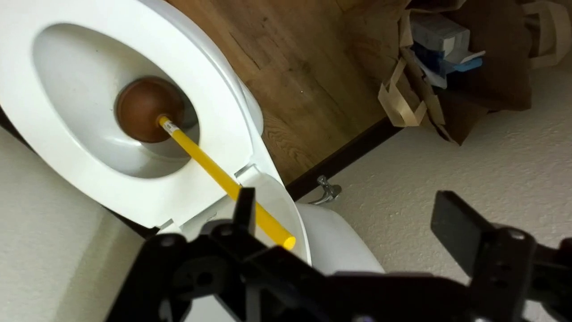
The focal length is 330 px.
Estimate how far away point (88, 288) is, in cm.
84.5
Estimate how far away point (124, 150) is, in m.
0.682
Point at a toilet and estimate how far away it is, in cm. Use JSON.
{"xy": [82, 46], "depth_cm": 60.0}
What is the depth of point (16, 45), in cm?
50.1
